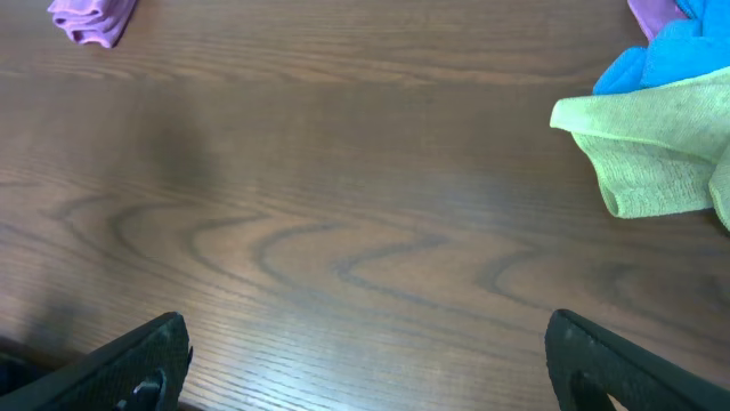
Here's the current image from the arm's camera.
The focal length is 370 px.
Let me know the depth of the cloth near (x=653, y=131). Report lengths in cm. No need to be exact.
Approx. 33 cm
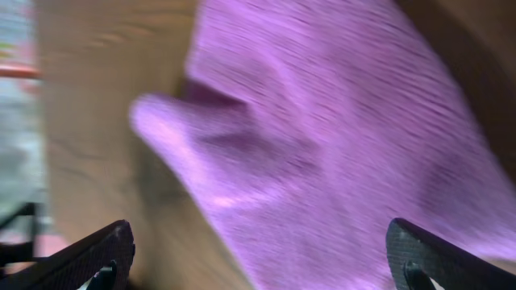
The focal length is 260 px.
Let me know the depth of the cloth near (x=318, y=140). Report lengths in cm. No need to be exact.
Approx. 18 cm
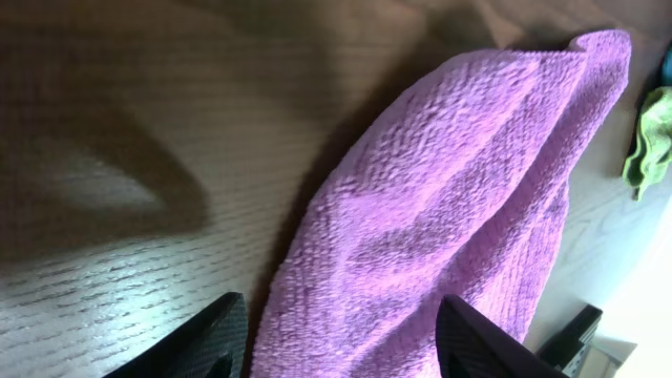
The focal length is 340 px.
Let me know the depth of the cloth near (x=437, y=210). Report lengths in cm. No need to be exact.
Approx. 17 cm
